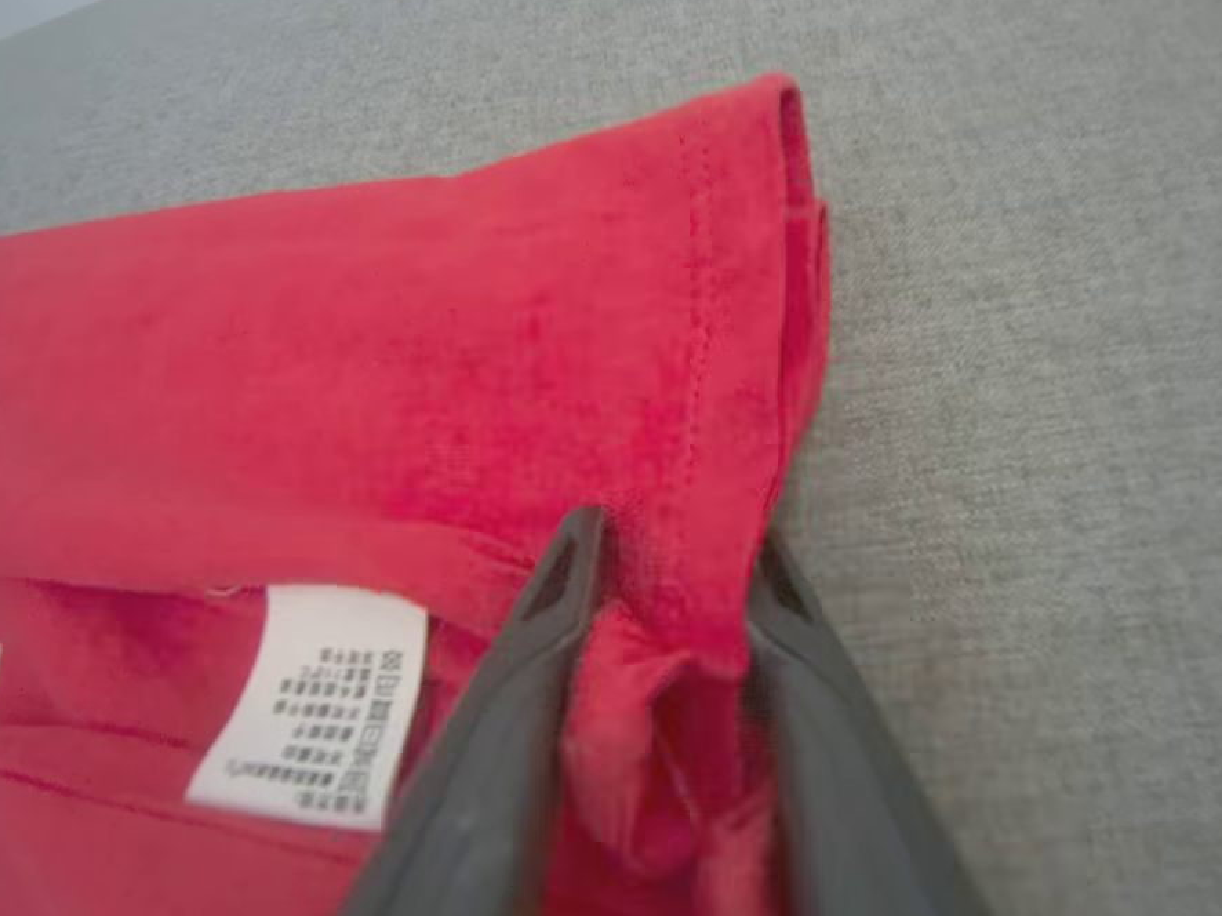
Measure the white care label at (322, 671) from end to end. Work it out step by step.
True span ≈ 3.3 cm
Opposite edges: (281, 818), (346, 588)
Span in pixels = √((346 − 281)² + (818 − 588)²) = 239 px
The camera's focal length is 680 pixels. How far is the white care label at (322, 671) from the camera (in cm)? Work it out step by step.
Depth = focal length × true span / span in pixels = 680 × 3.3 / 239 = 9.4 cm
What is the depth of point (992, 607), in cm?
8.8
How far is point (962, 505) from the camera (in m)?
0.093
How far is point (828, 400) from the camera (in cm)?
10.3
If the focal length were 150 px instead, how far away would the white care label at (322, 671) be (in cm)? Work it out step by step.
Depth = focal length × true span / span in pixels = 150 × 3.3 / 239 = 2.1 cm
